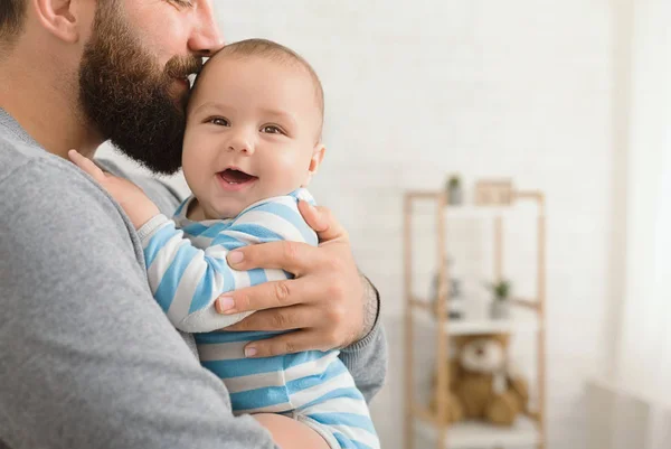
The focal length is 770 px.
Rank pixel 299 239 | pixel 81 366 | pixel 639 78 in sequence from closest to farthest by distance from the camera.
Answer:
pixel 81 366, pixel 299 239, pixel 639 78

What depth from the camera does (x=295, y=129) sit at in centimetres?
127

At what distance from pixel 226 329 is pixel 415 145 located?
2414 mm

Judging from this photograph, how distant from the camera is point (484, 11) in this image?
344cm

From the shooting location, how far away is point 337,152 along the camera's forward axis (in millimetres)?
3314

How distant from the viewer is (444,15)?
3.40m

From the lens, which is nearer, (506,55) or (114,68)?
(114,68)

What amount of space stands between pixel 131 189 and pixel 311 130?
1.21 ft

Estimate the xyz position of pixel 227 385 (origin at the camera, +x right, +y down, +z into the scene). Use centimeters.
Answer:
(-15, 23, 109)

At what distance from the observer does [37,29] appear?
1205 mm

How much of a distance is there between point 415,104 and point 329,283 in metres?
2.34

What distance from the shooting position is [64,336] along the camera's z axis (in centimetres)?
77

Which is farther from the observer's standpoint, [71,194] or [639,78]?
[639,78]

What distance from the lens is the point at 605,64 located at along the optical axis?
359 cm

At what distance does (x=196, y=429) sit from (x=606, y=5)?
11.0ft

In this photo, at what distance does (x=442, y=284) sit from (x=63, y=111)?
205 centimetres

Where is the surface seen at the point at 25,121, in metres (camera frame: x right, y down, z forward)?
(-0.49, -0.16, 1.21)

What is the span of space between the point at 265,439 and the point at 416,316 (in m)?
2.55

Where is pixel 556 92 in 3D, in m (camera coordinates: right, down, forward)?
(1.02, -0.61, 3.54)

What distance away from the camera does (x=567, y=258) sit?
3576 millimetres

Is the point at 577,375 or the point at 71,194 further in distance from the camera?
the point at 577,375

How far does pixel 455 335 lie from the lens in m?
3.38

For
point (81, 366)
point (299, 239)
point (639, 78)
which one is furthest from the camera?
point (639, 78)
